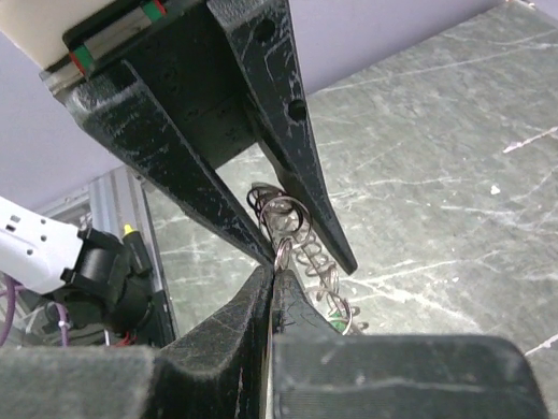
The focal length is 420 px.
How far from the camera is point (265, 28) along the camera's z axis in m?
0.13

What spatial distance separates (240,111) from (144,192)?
552 mm

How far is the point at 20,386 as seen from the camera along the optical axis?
3.3 cm

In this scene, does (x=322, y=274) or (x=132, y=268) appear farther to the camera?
(x=132, y=268)

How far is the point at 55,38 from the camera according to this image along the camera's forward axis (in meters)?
0.12

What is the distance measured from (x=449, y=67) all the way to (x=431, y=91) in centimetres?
6.2

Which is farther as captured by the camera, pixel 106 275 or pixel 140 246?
pixel 140 246

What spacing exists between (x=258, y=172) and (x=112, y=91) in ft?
1.75

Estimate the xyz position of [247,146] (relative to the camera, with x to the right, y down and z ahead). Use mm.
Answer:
(-15, -31, 212)

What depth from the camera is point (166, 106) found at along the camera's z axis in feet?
0.49

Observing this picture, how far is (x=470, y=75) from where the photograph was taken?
65.0cm

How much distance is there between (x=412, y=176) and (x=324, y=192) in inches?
16.91

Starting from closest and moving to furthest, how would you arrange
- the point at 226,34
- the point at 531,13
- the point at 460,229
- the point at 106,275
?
the point at 226,34 < the point at 106,275 < the point at 460,229 < the point at 531,13

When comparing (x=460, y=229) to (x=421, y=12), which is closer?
(x=460, y=229)

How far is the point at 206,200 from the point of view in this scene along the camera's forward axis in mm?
153

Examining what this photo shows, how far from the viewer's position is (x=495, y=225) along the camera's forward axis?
493 millimetres

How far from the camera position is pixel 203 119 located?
0.557 feet

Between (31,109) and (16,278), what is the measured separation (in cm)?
32.0

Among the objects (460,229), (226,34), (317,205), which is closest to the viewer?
(226,34)

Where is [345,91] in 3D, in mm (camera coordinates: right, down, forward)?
(111, -195, 704)

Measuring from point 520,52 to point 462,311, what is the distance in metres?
0.45

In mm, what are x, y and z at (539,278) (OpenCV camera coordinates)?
(281, 75, 442)

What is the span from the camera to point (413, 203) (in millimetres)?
542
